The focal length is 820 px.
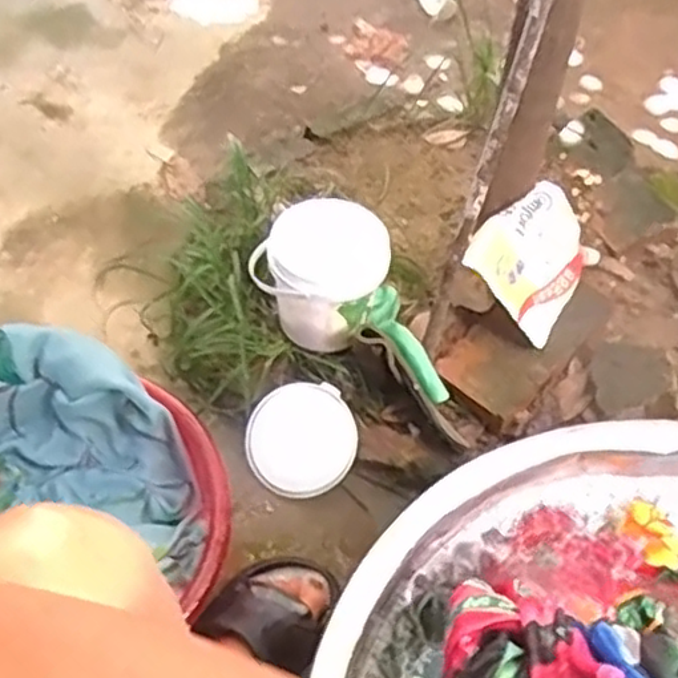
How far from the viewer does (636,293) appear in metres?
1.070

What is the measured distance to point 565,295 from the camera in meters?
1.006

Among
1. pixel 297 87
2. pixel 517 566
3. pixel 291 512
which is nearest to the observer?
pixel 517 566

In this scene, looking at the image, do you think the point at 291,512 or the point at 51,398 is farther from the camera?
the point at 291,512

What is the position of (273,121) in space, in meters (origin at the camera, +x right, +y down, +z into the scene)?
(-0.104, -0.332, 1.323)

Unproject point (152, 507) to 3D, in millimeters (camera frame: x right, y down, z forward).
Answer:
(-186, 168, 797)

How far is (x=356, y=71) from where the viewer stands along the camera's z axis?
1378mm

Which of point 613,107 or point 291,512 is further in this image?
point 613,107

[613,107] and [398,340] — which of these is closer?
[398,340]

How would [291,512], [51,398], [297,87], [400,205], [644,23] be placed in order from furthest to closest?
[644,23], [297,87], [400,205], [291,512], [51,398]

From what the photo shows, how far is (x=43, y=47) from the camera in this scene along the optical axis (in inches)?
55.89

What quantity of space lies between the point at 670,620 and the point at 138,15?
4.183 ft

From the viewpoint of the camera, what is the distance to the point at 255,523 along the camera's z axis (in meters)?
0.873

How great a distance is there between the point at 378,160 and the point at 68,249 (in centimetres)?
44.2

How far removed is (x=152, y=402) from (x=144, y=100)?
652mm

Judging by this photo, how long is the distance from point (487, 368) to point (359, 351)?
14.7 centimetres

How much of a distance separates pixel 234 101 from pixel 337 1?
0.322m

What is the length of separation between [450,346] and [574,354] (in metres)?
0.145

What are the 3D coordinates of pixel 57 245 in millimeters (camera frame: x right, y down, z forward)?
(-379, -123, 1114)

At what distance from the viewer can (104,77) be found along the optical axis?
4.522 ft

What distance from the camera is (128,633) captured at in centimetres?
29.7

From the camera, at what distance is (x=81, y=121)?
1.328 metres

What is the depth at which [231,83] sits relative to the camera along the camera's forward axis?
1.317m
